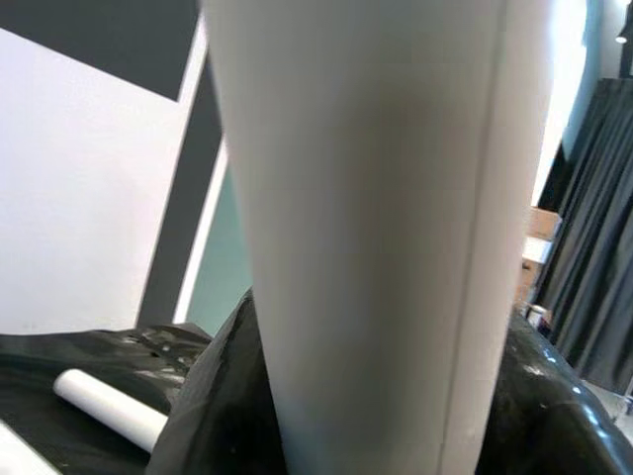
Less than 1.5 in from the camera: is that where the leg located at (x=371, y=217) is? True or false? False.
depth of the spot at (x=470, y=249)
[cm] 5.4 cm.
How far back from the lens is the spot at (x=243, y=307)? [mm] 76 mm.
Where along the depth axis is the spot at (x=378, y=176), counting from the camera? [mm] 49 mm.
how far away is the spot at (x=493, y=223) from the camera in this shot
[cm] 5.5 cm.
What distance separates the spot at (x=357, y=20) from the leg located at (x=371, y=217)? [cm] 2.3 cm.
